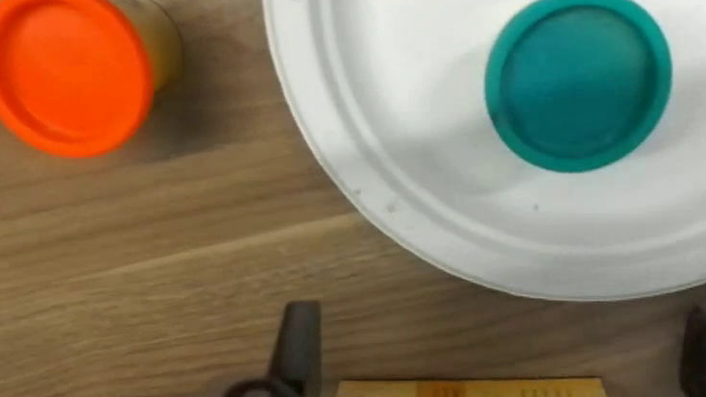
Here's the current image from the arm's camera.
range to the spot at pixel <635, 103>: 196 mm
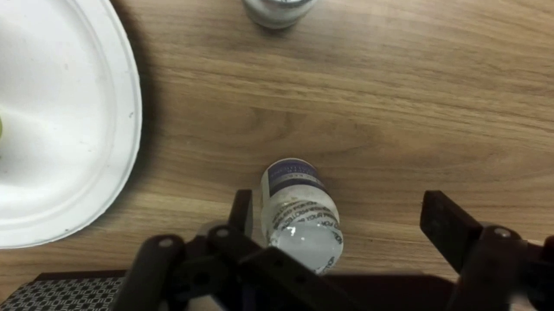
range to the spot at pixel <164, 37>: 207 mm
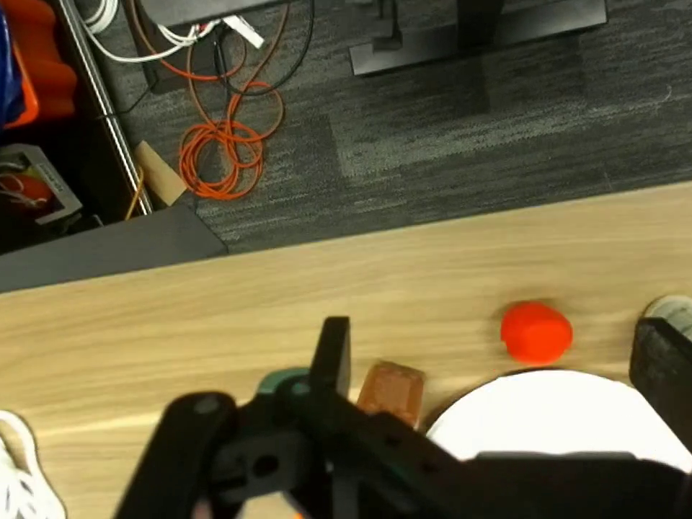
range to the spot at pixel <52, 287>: 450 mm
